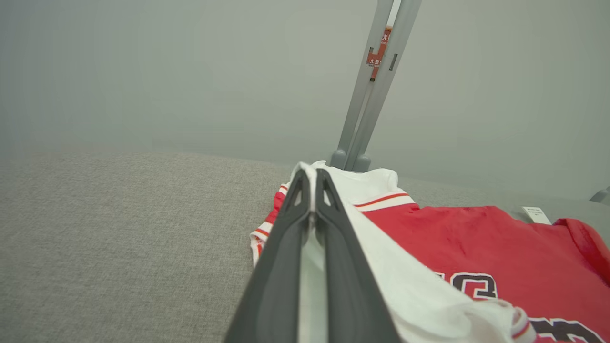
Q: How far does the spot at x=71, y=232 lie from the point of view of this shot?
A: 7.0 inches.
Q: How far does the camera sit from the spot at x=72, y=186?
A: 8.6 inches.
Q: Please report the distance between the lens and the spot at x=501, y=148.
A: 25.1 inches.
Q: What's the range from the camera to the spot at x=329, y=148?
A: 24.9 inches.
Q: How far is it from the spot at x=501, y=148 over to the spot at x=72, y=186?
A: 35.1 inches.
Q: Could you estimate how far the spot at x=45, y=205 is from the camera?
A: 7.7 inches.
